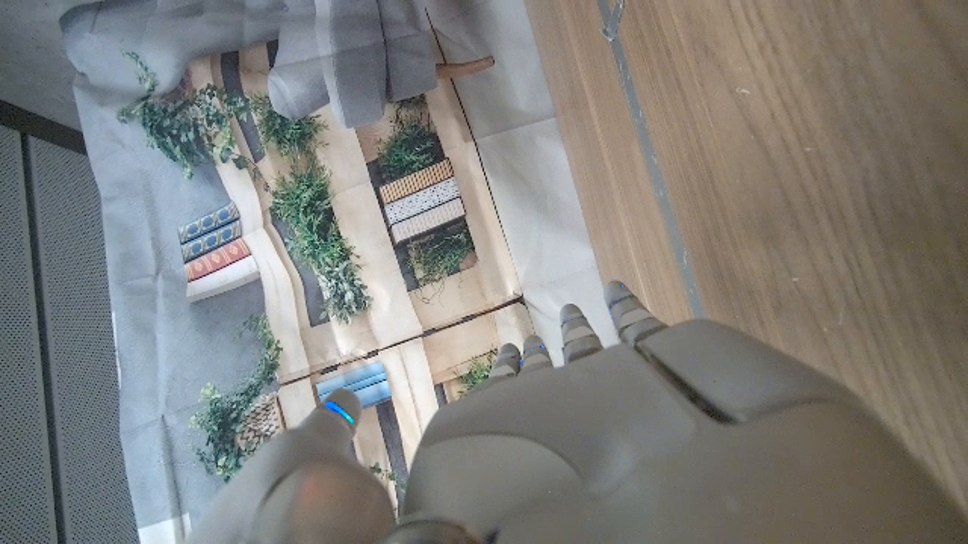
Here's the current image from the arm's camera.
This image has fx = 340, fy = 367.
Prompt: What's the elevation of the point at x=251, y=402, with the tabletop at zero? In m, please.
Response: Its height is 0.590 m.

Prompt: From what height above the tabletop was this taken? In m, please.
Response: The camera is at 0.116 m.

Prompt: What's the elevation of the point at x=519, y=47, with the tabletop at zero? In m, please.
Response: It's 0.027 m up.

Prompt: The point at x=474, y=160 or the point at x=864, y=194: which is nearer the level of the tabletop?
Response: The point at x=864, y=194 is lower.

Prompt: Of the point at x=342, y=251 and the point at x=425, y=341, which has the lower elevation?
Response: It's the point at x=425, y=341.

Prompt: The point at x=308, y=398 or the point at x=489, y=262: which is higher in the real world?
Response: It's the point at x=308, y=398.

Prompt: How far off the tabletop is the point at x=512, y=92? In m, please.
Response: Its height is 0.057 m.

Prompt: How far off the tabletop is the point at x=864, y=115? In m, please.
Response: Its height is 0.000 m.

